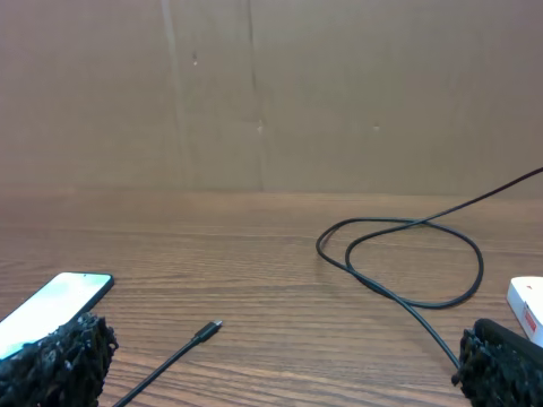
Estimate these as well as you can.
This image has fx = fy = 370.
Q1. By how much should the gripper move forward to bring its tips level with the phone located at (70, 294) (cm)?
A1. 25.4 cm

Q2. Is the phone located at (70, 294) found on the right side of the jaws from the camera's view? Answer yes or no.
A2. no

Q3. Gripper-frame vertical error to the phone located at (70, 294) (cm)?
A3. down 19.2 cm

